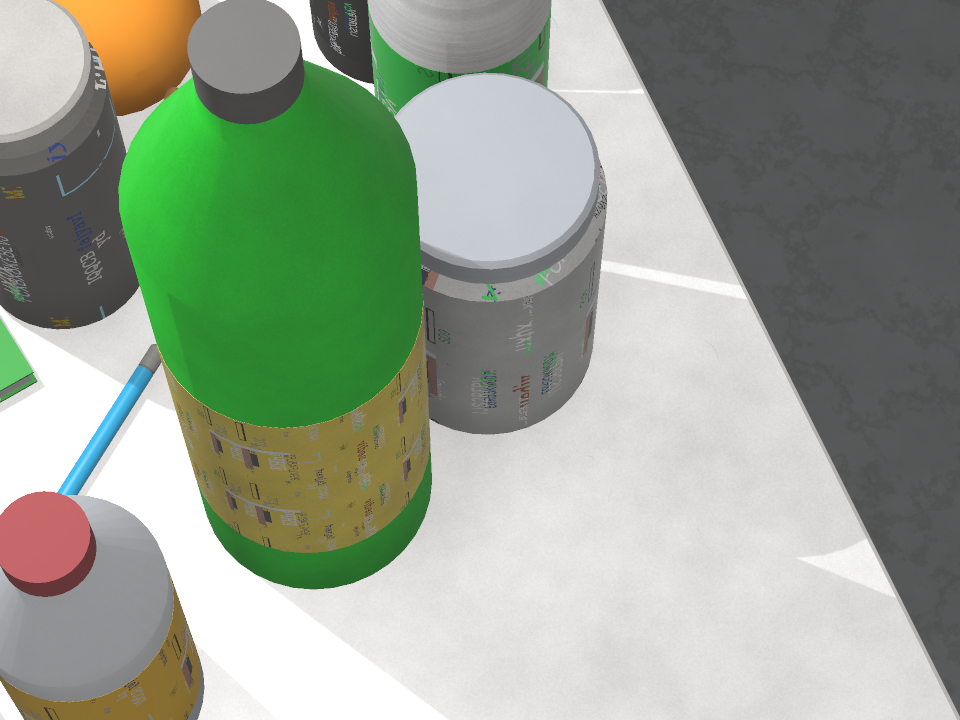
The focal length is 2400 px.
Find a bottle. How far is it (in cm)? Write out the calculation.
Location: (286, 300)
Opposite edges: (144, 301), (421, 286)
Apparent span = √((421 - 144)² + (301 - 286)²) = 277 px
True span ≈ 8.6 cm
Depth = focal length × true span / apparent span = 2400 × 8.6 / 277 = 74.5 cm
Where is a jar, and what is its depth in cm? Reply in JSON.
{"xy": [505, 248], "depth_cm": 80.1}
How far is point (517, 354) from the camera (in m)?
0.857
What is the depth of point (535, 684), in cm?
88.5
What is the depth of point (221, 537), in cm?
89.7
